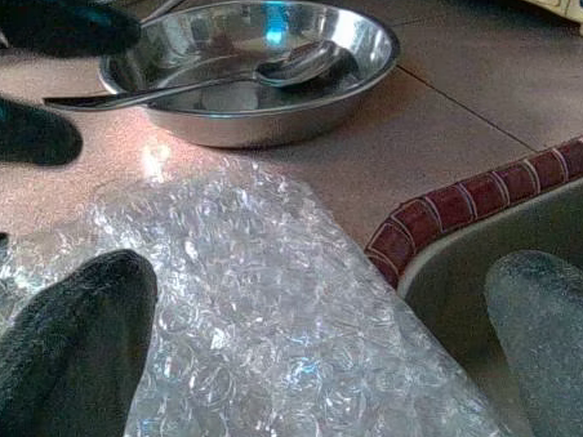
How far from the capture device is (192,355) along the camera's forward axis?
14.1 cm

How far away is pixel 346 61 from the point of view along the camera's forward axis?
316 mm

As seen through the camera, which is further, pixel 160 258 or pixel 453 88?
pixel 453 88

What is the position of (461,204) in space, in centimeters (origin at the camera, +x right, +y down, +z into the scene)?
(7.7, -0.6, 23.3)

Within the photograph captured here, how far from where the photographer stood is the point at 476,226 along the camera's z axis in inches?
9.27

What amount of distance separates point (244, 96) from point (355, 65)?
69 mm

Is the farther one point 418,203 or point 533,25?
point 533,25

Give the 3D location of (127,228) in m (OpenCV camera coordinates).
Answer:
(-0.060, 0.004, 0.187)

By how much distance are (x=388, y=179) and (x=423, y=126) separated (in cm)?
5.3

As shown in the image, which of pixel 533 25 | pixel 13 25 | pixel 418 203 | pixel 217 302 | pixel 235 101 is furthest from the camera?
pixel 533 25

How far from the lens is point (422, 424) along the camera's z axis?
0.389 feet

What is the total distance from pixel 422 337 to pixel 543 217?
0.148 m

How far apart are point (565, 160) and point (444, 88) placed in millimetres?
87

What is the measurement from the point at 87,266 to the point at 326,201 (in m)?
0.157

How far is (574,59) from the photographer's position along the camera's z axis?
0.326 metres

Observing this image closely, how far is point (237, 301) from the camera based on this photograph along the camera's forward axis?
15.4 cm

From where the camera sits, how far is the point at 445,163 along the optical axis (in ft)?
0.824

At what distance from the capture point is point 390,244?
0.214 metres

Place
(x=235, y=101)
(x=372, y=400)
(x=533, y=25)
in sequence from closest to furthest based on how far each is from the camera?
(x=372, y=400) → (x=235, y=101) → (x=533, y=25)

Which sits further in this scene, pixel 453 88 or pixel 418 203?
pixel 453 88

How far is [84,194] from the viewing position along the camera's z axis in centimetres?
24.6

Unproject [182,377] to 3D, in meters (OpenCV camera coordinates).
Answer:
(-0.029, 0.042, 0.135)

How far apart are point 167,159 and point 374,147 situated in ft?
0.349
